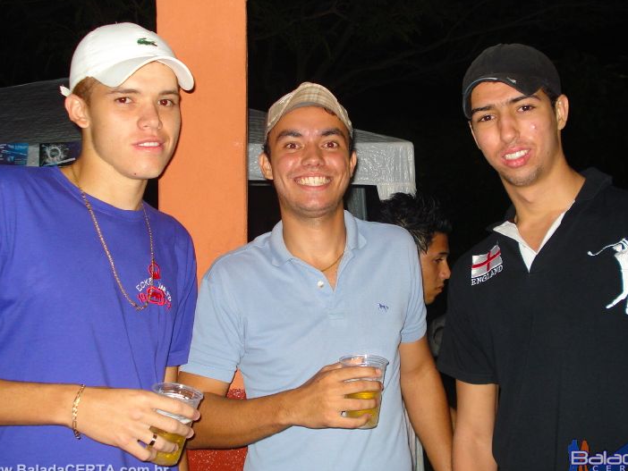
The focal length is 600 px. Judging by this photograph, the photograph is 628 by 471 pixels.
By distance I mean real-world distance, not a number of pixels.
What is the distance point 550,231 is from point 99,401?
1.61 metres

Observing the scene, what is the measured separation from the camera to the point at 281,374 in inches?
84.2

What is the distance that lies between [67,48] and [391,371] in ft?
34.5

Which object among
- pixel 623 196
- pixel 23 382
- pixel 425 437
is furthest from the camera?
pixel 425 437

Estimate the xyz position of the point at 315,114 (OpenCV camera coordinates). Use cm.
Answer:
(1, -48, 241)

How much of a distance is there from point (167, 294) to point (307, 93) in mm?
971

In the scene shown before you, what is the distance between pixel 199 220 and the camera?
281cm

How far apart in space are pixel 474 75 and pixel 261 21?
28.0 feet

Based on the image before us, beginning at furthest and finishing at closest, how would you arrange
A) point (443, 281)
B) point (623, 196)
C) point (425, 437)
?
point (443, 281) > point (425, 437) > point (623, 196)

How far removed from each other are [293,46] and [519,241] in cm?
938

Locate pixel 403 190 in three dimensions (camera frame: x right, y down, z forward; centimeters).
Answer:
(64, -32, 431)

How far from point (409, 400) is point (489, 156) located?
1056 mm

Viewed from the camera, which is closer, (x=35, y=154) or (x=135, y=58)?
(x=135, y=58)

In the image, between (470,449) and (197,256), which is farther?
(197,256)

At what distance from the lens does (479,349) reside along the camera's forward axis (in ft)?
7.69

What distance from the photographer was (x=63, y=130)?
14.5ft

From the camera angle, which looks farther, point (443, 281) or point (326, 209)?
point (443, 281)

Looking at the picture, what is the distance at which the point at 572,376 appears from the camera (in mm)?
1974

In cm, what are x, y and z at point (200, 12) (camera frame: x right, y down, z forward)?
(-53, -104, 282)

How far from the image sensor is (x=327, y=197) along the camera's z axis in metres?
2.30

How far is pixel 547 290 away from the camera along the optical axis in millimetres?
2086

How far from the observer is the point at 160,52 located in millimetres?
2081

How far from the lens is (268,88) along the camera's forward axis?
39.7 feet
